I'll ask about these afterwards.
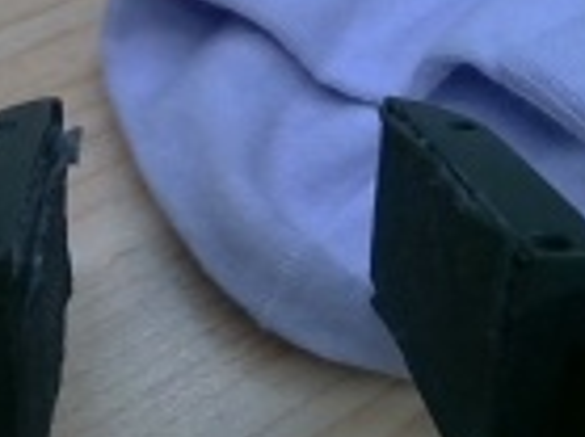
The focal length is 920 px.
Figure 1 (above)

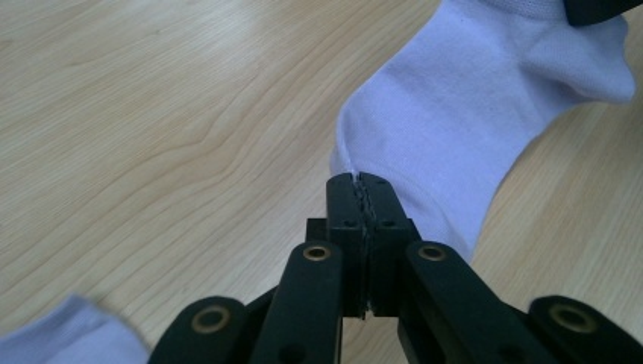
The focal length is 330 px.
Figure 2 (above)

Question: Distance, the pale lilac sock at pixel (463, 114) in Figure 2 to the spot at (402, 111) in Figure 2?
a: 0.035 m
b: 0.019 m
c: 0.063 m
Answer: a

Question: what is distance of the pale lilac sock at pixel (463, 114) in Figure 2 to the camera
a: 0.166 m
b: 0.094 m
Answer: a

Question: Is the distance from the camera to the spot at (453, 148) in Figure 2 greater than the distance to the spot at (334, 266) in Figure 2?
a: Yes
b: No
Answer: a

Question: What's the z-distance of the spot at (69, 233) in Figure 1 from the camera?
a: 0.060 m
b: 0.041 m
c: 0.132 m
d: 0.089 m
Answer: c

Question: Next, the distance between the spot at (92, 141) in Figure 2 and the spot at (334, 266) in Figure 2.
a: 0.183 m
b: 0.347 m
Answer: a

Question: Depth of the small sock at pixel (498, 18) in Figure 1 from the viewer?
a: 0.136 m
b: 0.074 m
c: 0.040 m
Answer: a

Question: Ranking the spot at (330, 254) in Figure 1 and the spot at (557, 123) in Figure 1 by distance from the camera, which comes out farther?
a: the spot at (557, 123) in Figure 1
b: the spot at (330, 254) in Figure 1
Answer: a

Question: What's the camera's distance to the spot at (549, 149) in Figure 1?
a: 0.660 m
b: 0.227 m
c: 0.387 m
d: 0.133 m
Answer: d

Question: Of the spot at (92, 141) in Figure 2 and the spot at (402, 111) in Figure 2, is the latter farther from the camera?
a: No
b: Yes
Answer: a

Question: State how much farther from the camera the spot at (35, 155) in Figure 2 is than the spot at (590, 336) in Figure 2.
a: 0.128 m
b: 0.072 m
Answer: a

